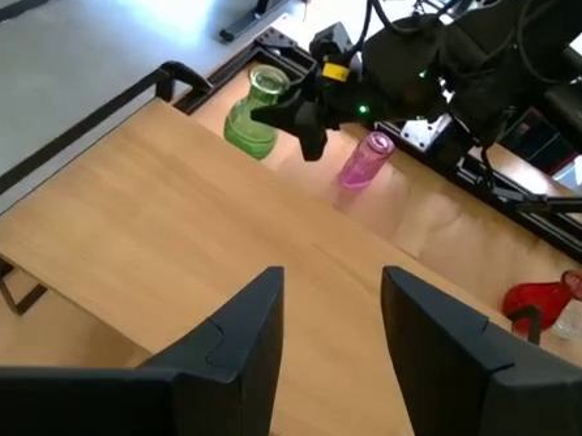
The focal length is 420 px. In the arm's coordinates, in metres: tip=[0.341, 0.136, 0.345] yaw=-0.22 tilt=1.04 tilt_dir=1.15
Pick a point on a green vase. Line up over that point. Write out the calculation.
Green vase: pixel (249, 133)
Where the gripper would land: (204, 430)
Offset right in the picture ≈ 0.024 m
Offset up in the picture ≈ 0.352 m
Picture right, in the arm's axes = (cos(yaw), sin(yaw)) = (cos(-0.22), sin(-0.22)) = (0.976, -0.218)
Picture up, in the arm's axes = (-sin(yaw), cos(yaw)) = (0.218, 0.976)
Move = offset right * picture right + offset up * picture up = 0.024 * (0.976, -0.218) + 0.352 * (0.218, 0.976) = (0.100, 0.338) m
Target = tip + move = (0.341, 0.136) + (0.100, 0.338) = (0.441, 0.474) m
Length of the move = sqrt(0.100^2 + 0.338^2) = 0.352 m
Lined up already (within 0.02 m)? 0.352 >= 0.02, so no
